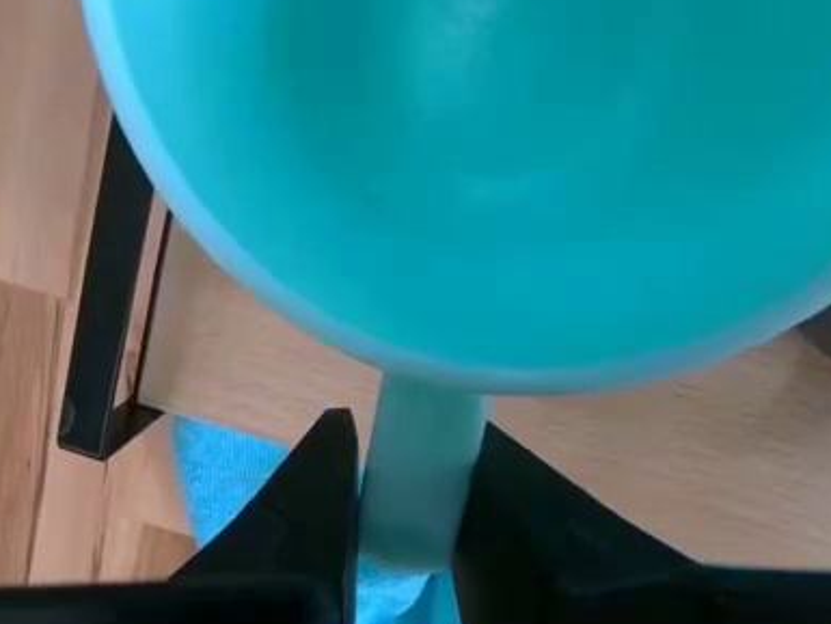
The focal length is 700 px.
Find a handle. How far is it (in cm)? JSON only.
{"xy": [432, 415], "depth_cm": 8.5}
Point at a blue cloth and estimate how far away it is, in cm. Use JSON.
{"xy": [225, 460], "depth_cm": 31.6}
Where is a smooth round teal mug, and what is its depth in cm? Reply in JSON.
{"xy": [460, 89], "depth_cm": 11.2}
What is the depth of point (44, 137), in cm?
33.2
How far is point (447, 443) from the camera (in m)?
0.09
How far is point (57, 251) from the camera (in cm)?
34.1
